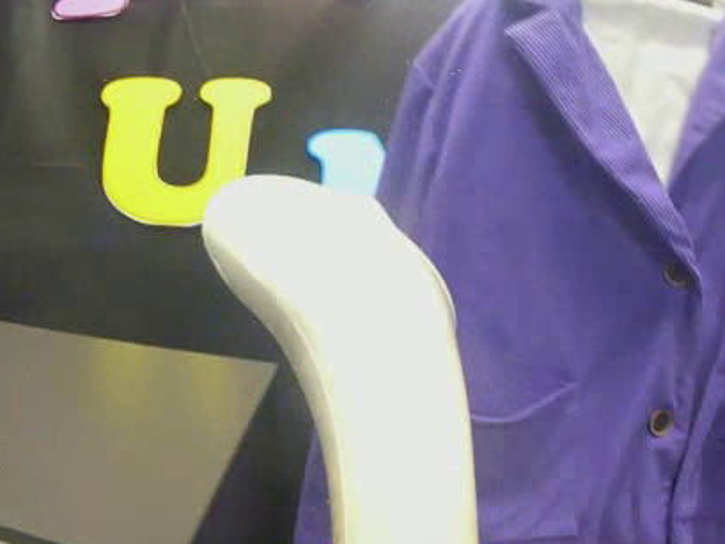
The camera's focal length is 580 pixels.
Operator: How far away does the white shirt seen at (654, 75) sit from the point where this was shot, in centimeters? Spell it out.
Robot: Thirty-nine centimetres
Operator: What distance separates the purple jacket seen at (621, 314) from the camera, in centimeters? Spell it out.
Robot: Thirty-eight centimetres
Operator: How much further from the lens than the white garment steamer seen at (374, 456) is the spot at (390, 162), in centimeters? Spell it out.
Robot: Thirty-two centimetres
